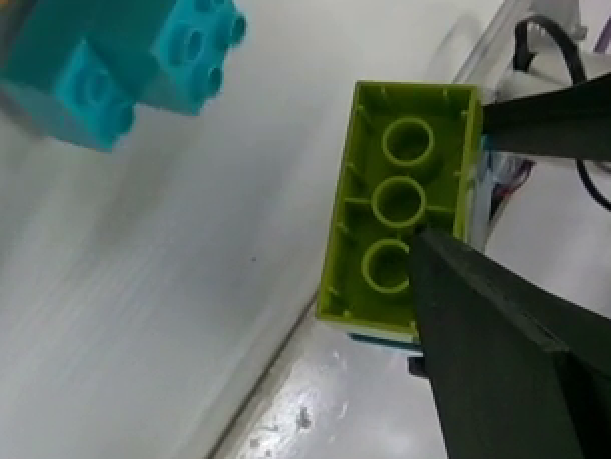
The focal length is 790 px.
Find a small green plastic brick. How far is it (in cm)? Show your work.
Location: (409, 167)
Opposite edges: (380, 337), (424, 84)
Apparent size = √((424 − 380)² + (337 − 84)²) = 257 px
Actual size ≈ 6.4 cm
Depth = focal length × actual size / apparent size = 790 × 6.4 / 257 = 19.7 cm
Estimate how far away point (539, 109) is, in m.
0.21
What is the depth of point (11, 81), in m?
0.19
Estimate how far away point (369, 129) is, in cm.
20.8
